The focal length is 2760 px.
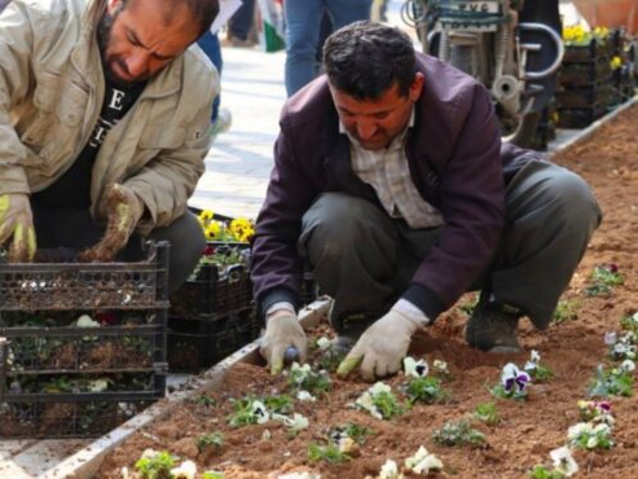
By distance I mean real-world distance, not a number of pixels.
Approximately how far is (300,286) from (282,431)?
186cm

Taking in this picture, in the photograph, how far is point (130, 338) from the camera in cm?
834

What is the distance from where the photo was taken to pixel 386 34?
352 inches

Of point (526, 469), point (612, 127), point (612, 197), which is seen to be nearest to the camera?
point (526, 469)

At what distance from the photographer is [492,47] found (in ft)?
54.1

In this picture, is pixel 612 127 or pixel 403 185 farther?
pixel 612 127

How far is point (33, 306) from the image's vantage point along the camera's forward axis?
8157 millimetres

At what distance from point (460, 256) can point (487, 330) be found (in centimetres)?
64

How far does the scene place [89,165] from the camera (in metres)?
9.14

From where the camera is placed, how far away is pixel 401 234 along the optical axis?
381 inches

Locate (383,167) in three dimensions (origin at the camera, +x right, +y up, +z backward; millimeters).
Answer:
(220, 244, -9392)

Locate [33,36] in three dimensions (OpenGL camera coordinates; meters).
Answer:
(-0.90, 0.64, -8.68)

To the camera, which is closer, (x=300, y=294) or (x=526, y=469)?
(x=526, y=469)

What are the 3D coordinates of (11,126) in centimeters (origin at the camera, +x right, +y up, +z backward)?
(-94, 35, -848)

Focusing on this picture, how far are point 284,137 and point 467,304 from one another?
6.02ft

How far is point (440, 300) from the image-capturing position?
908 cm

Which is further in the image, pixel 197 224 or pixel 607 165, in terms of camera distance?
pixel 607 165

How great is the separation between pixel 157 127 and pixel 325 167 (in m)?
0.70

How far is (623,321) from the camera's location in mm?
10362

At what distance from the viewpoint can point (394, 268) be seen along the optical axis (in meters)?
9.72

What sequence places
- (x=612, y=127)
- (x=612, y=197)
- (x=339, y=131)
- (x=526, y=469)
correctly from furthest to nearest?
(x=612, y=127) > (x=612, y=197) > (x=339, y=131) > (x=526, y=469)

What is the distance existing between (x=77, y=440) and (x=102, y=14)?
145cm

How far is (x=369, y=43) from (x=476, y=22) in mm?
7048
